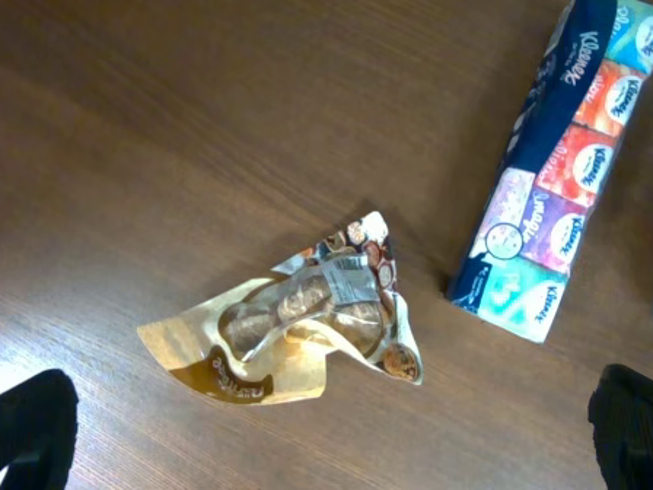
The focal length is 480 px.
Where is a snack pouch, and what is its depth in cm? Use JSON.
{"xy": [245, 344], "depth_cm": 36.2}
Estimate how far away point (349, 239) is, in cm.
40.1
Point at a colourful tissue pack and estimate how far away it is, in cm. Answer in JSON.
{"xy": [611, 32], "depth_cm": 35.0}
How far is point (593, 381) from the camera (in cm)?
39.3
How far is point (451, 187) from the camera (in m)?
0.407
